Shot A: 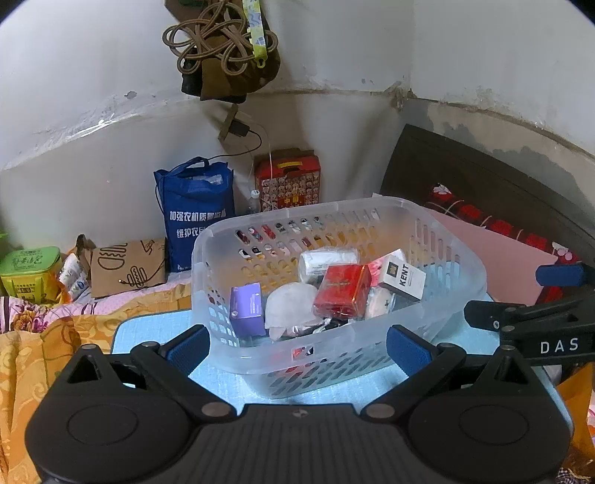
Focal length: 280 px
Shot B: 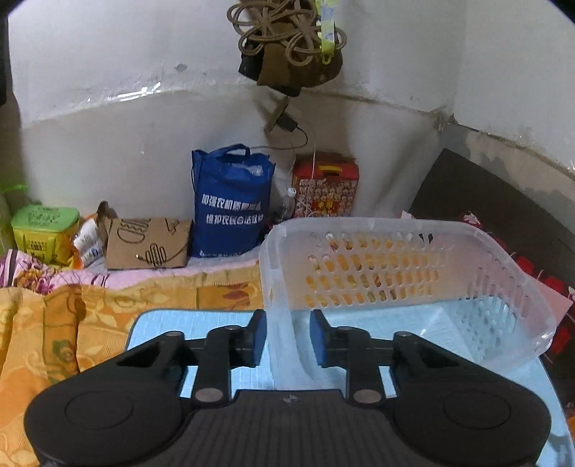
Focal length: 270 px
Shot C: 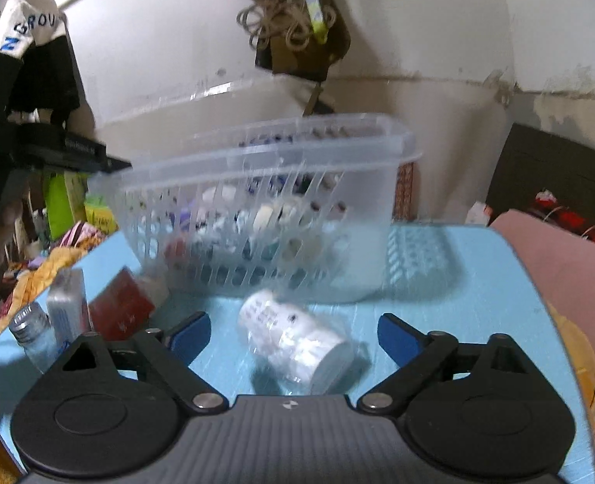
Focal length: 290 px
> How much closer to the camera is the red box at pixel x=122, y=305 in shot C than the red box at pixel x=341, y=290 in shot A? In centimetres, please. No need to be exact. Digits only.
8
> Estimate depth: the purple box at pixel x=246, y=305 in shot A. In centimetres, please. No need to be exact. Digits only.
31
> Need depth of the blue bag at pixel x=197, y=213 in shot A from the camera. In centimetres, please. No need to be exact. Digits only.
82
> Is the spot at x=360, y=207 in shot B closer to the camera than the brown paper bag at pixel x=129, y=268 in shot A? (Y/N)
N
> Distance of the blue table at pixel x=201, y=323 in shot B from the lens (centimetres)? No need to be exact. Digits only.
29
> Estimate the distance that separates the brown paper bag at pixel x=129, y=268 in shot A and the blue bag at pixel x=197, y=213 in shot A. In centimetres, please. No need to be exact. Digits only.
33
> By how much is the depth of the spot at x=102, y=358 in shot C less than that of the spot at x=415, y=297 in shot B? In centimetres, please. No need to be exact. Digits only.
26
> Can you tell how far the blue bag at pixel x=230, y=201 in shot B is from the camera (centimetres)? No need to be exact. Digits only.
78
